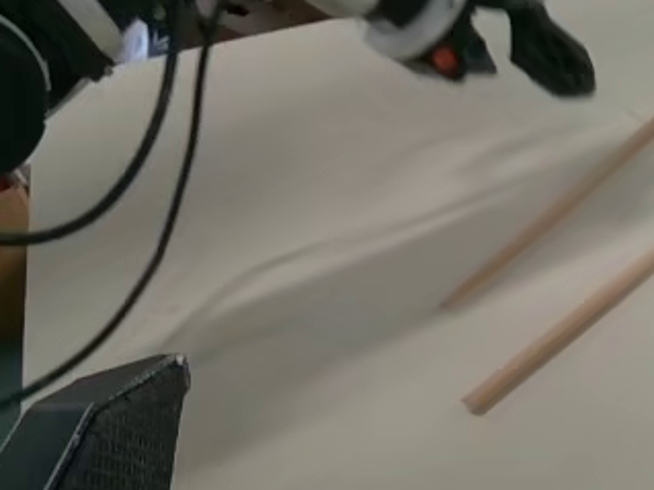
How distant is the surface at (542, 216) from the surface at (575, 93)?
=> 2.8 inches
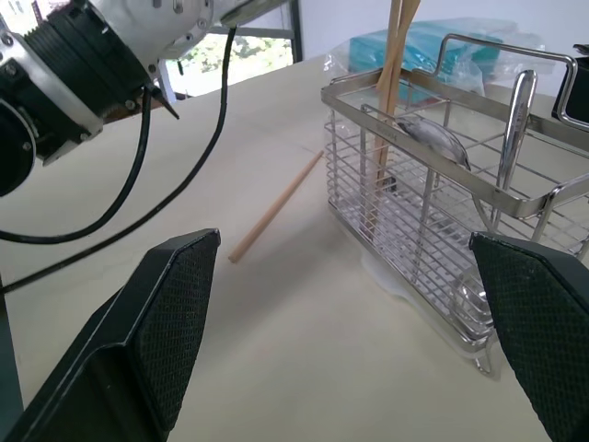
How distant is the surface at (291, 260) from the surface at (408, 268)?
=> 4.1 inches
